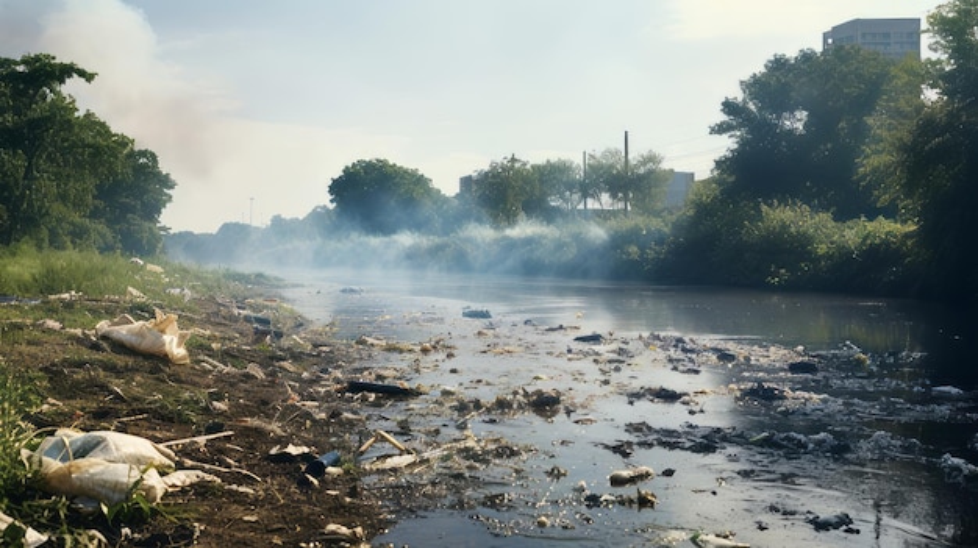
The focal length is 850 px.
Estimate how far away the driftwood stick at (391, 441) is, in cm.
920.3
